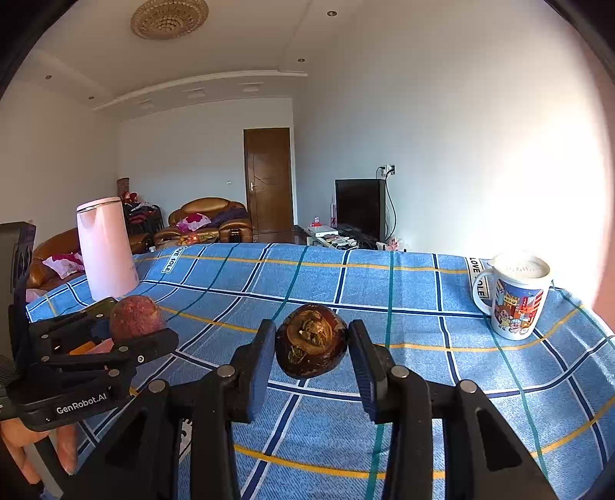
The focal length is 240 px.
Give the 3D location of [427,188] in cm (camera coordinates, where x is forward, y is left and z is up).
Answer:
(125.3, -71.0, 46.4)

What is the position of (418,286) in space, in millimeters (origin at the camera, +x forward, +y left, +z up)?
(335, -165, -33)

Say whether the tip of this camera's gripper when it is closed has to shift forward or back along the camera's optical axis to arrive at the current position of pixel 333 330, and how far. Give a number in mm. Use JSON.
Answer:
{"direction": "back", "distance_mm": 18}

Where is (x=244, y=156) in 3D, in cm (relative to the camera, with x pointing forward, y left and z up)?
(393.0, 121.5, 200.7)

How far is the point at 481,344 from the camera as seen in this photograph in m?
0.227

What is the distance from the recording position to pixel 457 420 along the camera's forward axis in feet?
0.171

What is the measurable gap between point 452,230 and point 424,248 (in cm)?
26.6

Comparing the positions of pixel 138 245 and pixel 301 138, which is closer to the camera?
pixel 138 245

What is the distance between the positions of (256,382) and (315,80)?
362.0 cm

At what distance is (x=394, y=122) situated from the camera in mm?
1376

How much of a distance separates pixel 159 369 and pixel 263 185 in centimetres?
439.3

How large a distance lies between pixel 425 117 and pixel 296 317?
59.42 inches

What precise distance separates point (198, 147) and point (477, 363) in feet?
15.168

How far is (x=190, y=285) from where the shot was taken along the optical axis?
42.0 cm

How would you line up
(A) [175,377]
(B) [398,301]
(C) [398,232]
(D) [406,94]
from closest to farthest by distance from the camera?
1. (A) [175,377]
2. (B) [398,301]
3. (D) [406,94]
4. (C) [398,232]

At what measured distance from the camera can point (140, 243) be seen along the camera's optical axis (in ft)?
8.857

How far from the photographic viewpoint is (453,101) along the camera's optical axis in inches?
33.49

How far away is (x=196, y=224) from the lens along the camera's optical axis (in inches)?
126.62

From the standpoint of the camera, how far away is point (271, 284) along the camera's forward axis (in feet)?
1.275

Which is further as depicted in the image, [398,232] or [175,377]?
[398,232]

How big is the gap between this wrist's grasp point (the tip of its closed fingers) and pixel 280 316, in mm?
207

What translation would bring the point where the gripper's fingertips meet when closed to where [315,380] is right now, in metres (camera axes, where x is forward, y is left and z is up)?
(0.083, -0.004, -0.076)

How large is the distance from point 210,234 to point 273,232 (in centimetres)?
171.5

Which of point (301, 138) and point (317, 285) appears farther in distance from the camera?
point (301, 138)

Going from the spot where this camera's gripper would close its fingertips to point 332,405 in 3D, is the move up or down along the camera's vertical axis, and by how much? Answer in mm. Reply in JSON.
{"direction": "down", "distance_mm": 86}

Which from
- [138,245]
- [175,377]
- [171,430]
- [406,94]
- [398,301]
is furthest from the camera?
[138,245]

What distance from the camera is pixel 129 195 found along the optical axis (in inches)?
124.79
